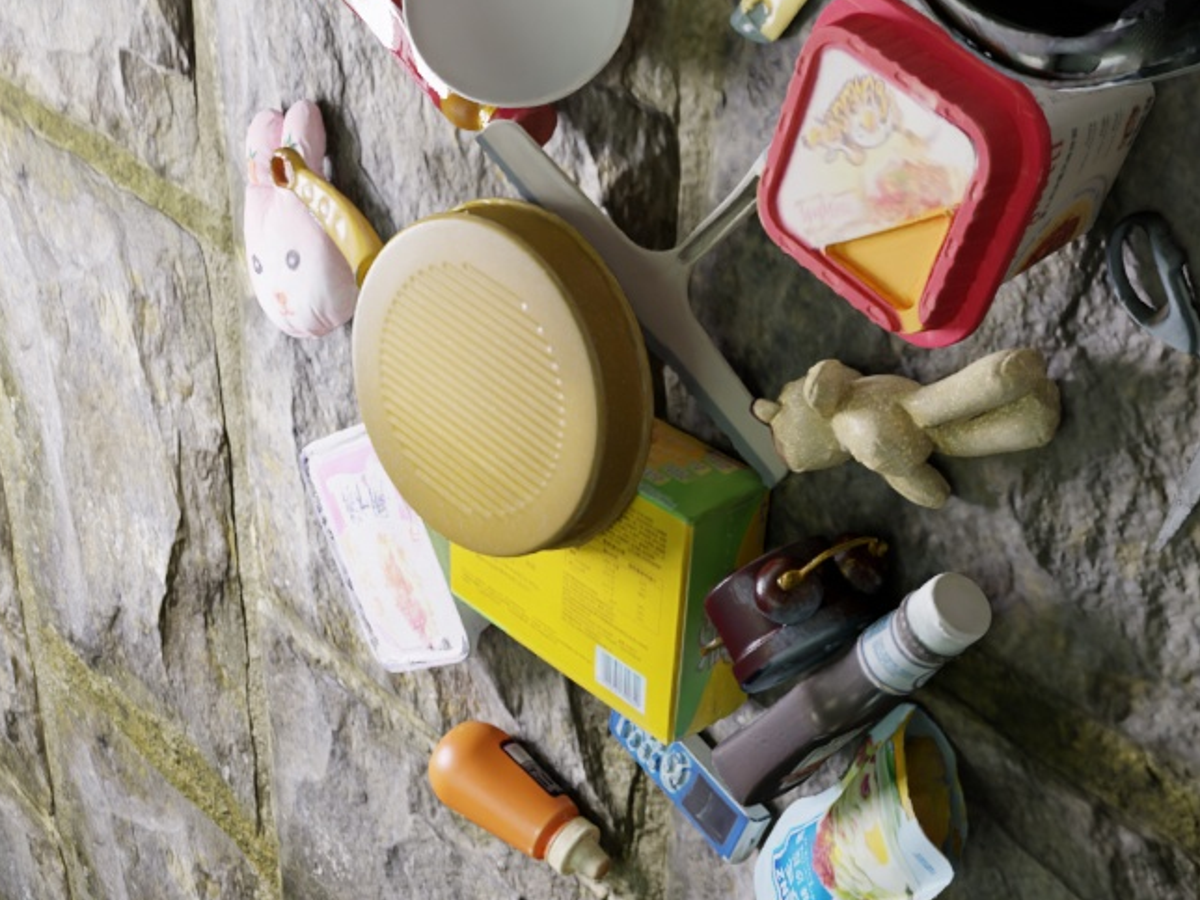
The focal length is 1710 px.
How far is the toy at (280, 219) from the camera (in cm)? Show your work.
Edge pixels: (268, 108), (313, 339)
Real size across the view ≈ 16.1 cm
Apparent size = √((313 - 268)² + (339 - 108)²) = 235 px
Depth = focal length × real size / apparent size = 1710 × 16.1 / 235 = 117.2 cm
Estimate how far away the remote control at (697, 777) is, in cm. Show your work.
Edge pixels: (611, 709), (747, 856)
Real size across the view ≈ 12.5 cm
Apparent size = √((747 - 611)² + (856 - 709)²) = 200 px
Depth = focal length × real size / apparent size = 1710 × 12.5 / 200 = 106.9 cm
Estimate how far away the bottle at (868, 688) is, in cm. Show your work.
Edge pixels: (725, 787), (981, 587)
Real size across the view ≈ 16.7 cm
Apparent size = √((981 - 725)² + (787 - 587)²) = 325 px
Depth = focal length × real size / apparent size = 1710 × 16.7 / 325 = 87.9 cm
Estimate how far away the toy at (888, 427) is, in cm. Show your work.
Edge pixels: (754, 415), (1059, 398)
Real size across the view ≈ 14.4 cm
Apparent size = √((1059 - 754)² + (415 - 398)²) = 305 px
Depth = focal length × real size / apparent size = 1710 × 14.4 / 305 = 80.7 cm
